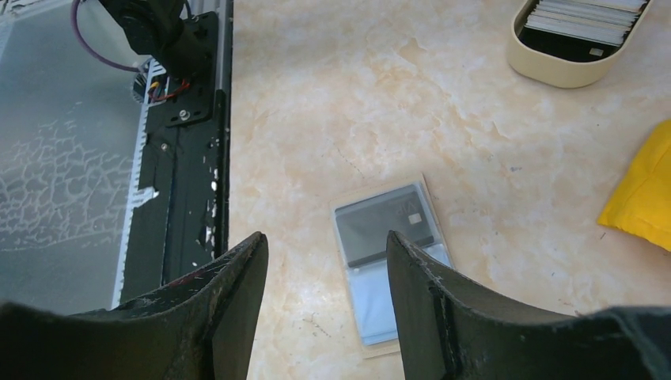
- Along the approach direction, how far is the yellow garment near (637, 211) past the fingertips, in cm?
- The yellow garment near (637, 211): 7.7 centimetres.
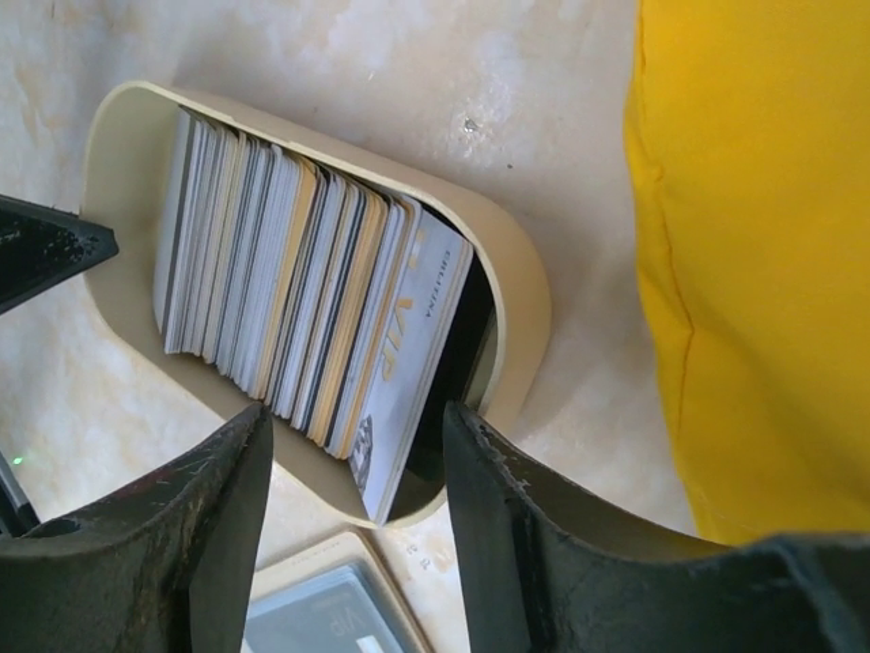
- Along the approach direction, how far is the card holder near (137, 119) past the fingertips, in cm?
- The card holder near (137, 119): 12.5 centimetres.
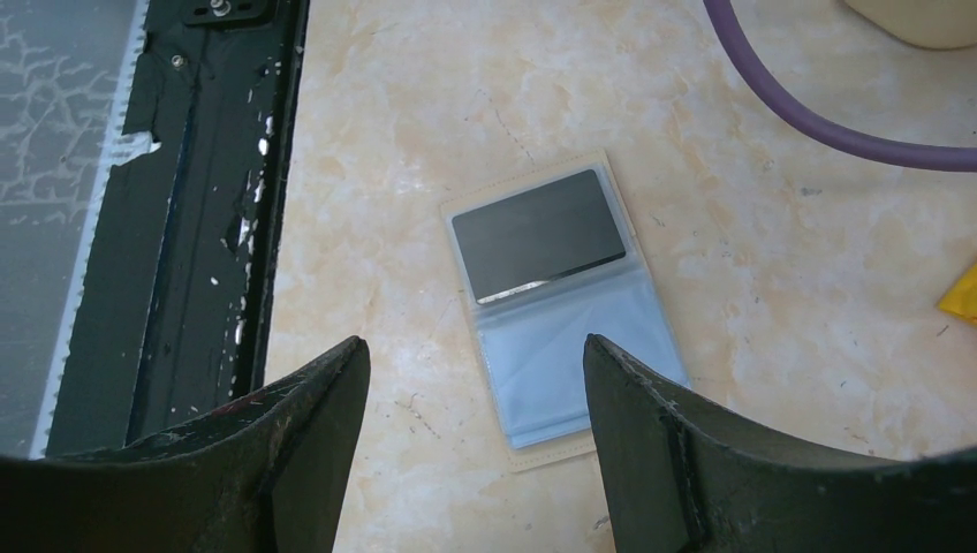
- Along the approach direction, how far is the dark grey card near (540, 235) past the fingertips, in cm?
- The dark grey card near (540, 235): 11.6 centimetres.
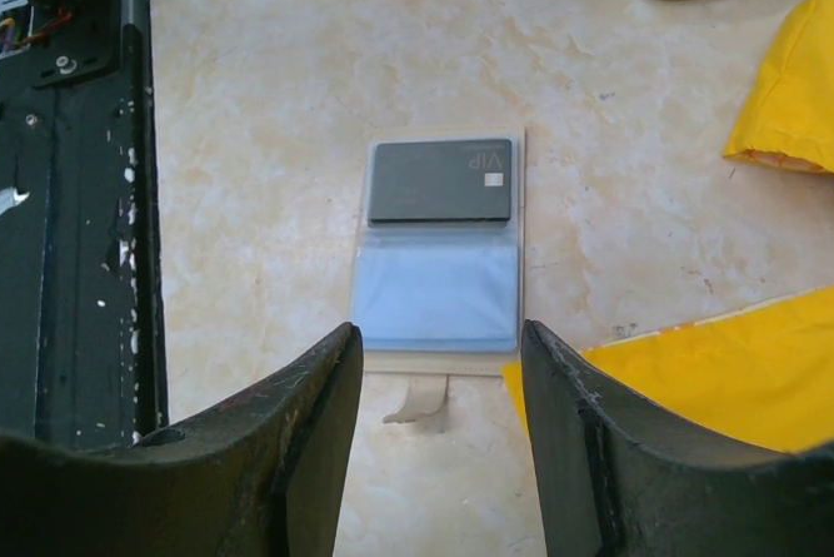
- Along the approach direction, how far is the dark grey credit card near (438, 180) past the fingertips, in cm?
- The dark grey credit card near (438, 180): 17.1 centimetres.
